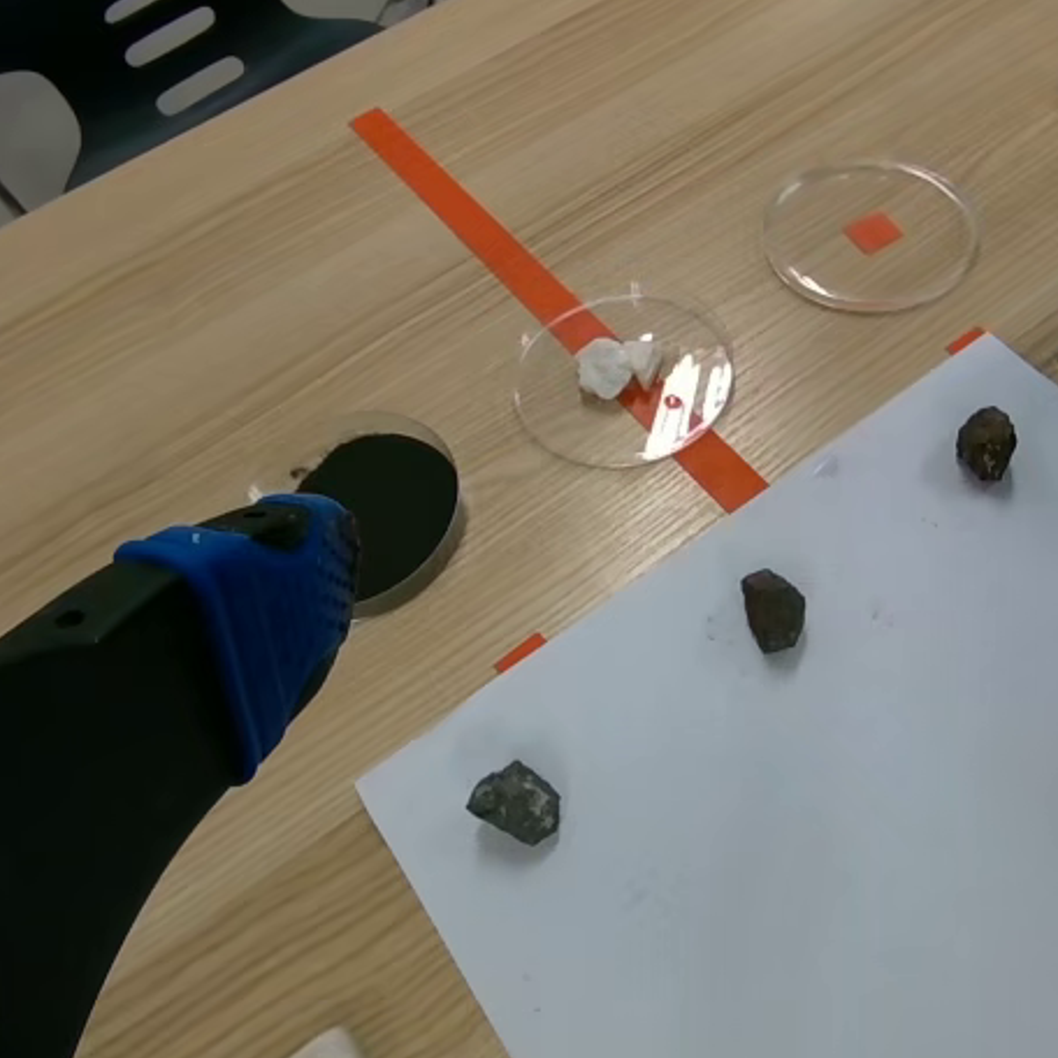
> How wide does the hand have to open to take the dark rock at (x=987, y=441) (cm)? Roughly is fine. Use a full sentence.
The real width of the dark rock at (x=987, y=441) is roughly 2 cm.
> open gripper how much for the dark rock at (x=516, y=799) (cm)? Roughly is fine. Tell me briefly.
The dark rock at (x=516, y=799) is approximately 3 cm in width.
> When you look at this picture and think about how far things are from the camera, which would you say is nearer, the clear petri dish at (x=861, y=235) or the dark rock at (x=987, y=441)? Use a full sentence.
Between the clear petri dish at (x=861, y=235) and the dark rock at (x=987, y=441), the one that comes first in depth is the dark rock.
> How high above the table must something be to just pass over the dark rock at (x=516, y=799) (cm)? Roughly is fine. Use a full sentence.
Measured up from the table, the highest point of the dark rock at (x=516, y=799) is at 2 cm.
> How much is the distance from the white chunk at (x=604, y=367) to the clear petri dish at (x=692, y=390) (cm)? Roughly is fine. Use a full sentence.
Going straight from the white chunk at (x=604, y=367) to the clear petri dish at (x=692, y=390) covers 4 cm.
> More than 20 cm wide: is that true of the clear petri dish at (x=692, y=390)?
No.
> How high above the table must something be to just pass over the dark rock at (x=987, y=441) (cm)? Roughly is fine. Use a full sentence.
Measured up from the table, the highest point of the dark rock at (x=987, y=441) is at 2 cm.
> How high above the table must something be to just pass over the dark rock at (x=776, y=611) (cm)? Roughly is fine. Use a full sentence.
Measured up from the table, the highest point of the dark rock at (x=776, y=611) is at 2 cm.
